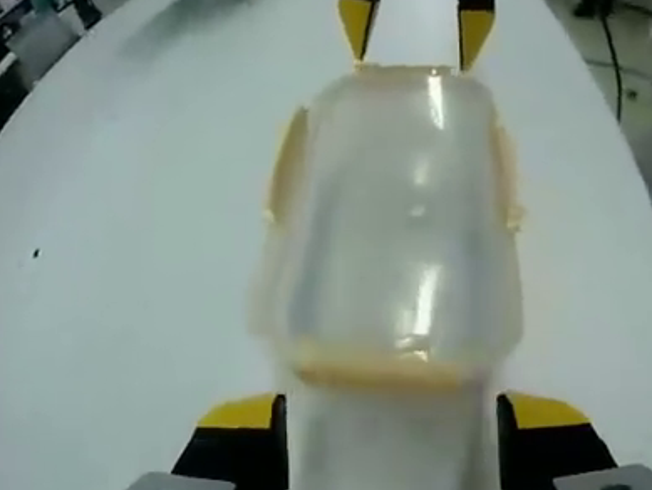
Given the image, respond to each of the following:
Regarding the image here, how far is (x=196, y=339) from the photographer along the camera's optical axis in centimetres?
21.8

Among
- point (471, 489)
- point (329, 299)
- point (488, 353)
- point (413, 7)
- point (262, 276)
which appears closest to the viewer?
point (471, 489)

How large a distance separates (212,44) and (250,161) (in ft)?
0.915

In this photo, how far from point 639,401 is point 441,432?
0.128 m

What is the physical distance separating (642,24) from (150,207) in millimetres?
3894

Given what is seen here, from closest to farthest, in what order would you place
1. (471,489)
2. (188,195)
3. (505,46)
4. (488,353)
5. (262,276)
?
1. (471,489)
2. (488,353)
3. (262,276)
4. (188,195)
5. (505,46)

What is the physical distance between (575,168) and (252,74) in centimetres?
33.8

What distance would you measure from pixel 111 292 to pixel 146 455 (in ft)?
0.423

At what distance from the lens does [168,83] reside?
399mm

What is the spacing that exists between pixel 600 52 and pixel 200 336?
8.541 feet

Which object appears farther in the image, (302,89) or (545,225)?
(302,89)

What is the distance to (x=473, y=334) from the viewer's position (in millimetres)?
182

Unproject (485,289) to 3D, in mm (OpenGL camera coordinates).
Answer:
(92, -27, -192)

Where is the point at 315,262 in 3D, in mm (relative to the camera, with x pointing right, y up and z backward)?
(-6, -11, -218)

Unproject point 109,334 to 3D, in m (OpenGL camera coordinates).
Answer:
(-0.170, -0.069, -0.232)

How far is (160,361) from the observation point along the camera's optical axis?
0.703 feet

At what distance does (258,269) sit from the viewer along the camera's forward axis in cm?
23.4

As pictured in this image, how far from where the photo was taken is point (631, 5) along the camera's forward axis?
191.8 cm

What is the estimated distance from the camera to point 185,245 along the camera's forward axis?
0.843 feet

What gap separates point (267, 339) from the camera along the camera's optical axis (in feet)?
0.685

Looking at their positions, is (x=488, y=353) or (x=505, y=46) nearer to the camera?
(x=488, y=353)

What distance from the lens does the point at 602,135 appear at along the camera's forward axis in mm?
236

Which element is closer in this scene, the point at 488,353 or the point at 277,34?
the point at 488,353
